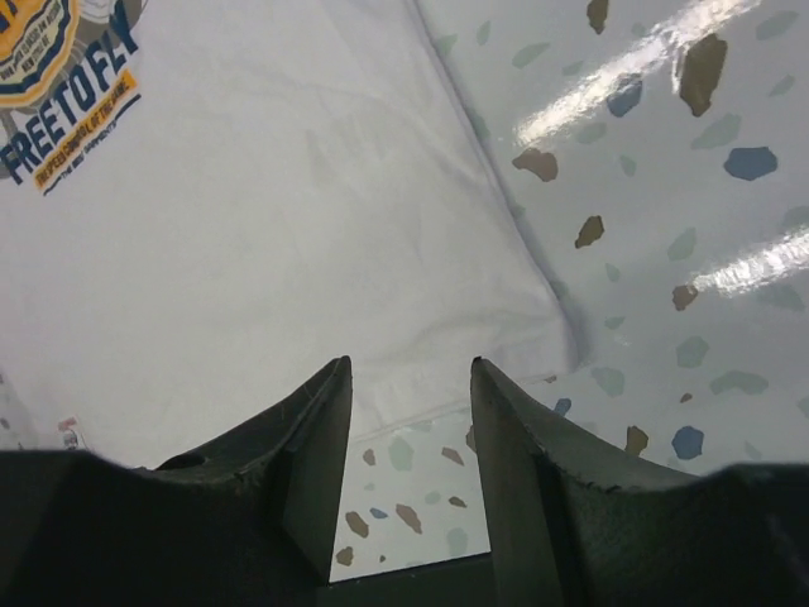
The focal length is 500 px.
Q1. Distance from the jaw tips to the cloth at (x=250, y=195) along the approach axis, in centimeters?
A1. 14.6

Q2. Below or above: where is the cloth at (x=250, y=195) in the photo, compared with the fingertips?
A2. above

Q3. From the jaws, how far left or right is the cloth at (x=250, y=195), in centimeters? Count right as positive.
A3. -9.1

